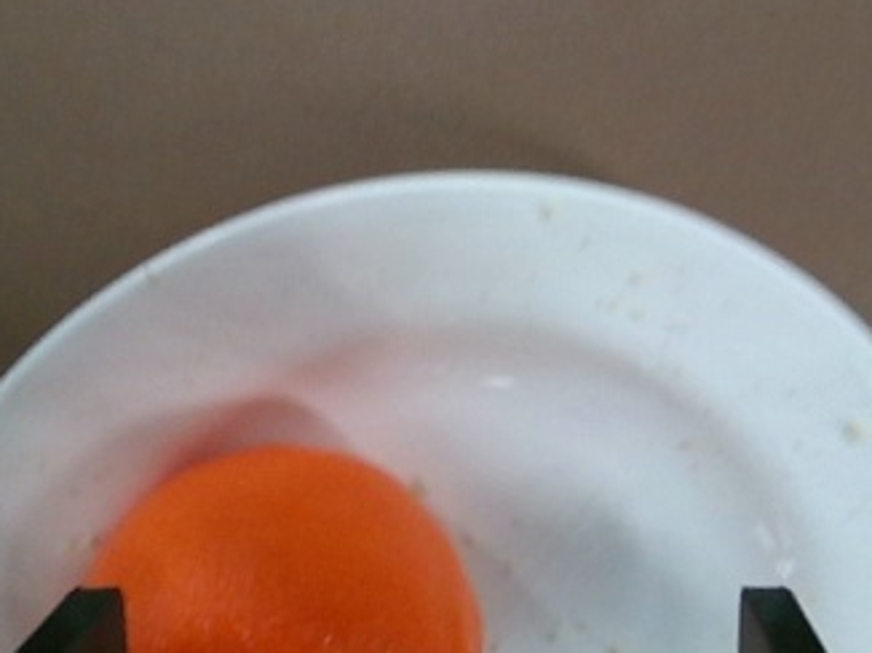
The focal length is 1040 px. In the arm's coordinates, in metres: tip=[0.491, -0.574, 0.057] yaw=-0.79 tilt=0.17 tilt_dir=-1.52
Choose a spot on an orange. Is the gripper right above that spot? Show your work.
Orange: pixel (298, 595)
Where the gripper would land: (432, 582)
Gap right in the picture ≈ -0.021 m
Gap up in the picture ≈ 0.006 m
Picture right, in the arm's axes = (cos(yaw), sin(yaw)) = (cos(-0.79), sin(-0.79)) = (0.704, -0.710)
Picture up, in the arm's axes = (-sin(yaw), cos(yaw)) = (0.710, 0.704)
Move = gap right × picture right + gap up × picture up = -0.021 × (0.704, -0.710) + 0.006 × (0.710, 0.704) = (-0.011, 0.019) m
New position = tip + move = (0.491, -0.574) + (-0.011, 0.019) = (0.480, -0.555) m
Distance to move = √((-0.011)² + 0.019²) = 0.022 m
Lined up (within 0.02 m)? 0.022 ≥ 0.02, so no
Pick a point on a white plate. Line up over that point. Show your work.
White plate: pixel (648, 426)
Where the gripper would land: (432, 582)
Gap right in the picture ≈ 0.047 m
Gap up in the picture ≈ 0.009 m
Picture right, in the arm's axes = (cos(yaw), sin(yaw)) = (cos(-0.79), sin(-0.79)) = (0.704, -0.710)
Picture up, in the arm's axes = (-sin(yaw), cos(yaw)) = (0.710, 0.704)
Move = gap right × picture right + gap up × picture up = 0.047 × (0.704, -0.710) + 0.009 × (0.710, 0.704) = (0.039, -0.027) m
New position = tip + move = (0.491, -0.574) + (0.039, -0.027) = (0.530, -0.601) m
Distance to move = √(0.039² + (-0.027)²) = 0.047 m
Lined up to begin with (within 0.02 m)? 0.047 ≥ 0.02, so no
